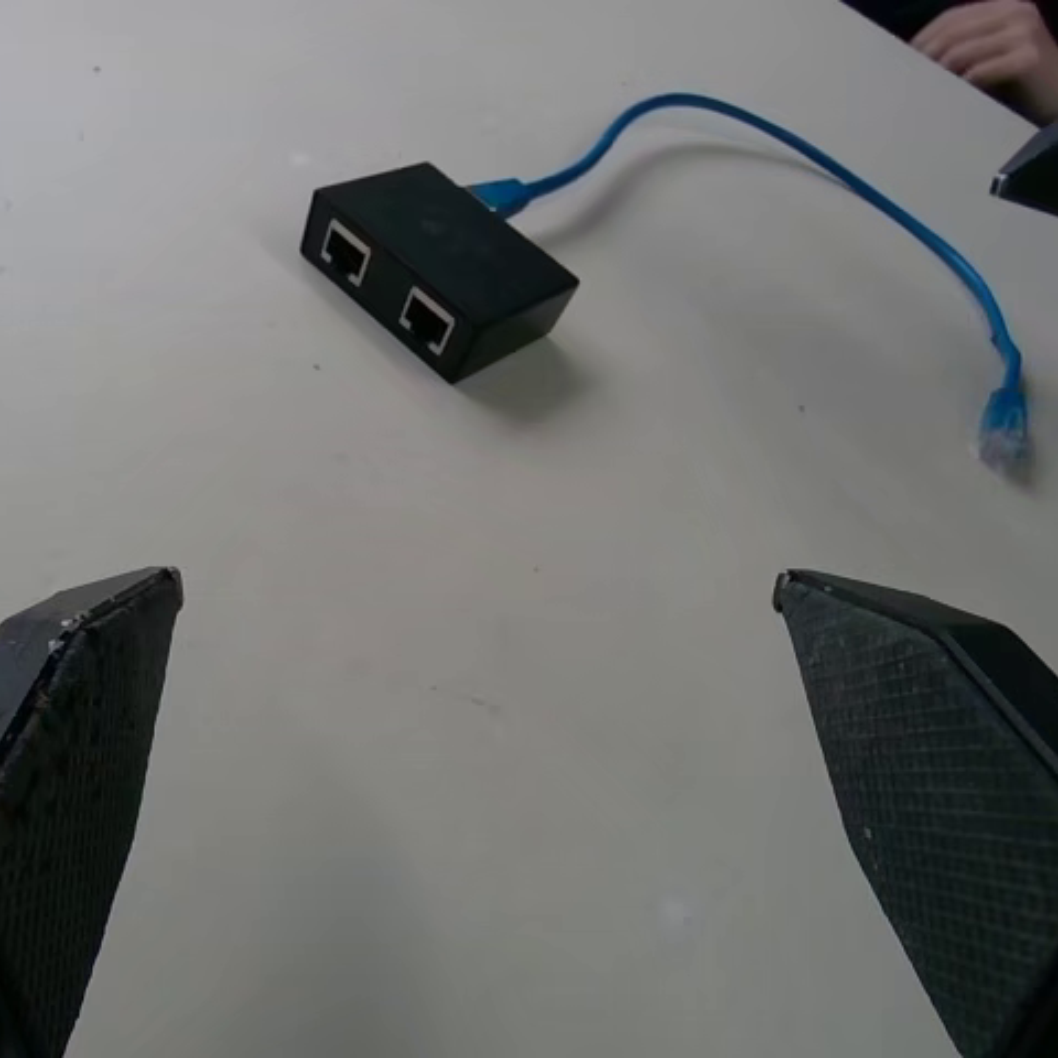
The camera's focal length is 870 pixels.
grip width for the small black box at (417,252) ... 0.062 m.
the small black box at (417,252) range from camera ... 0.205 m.
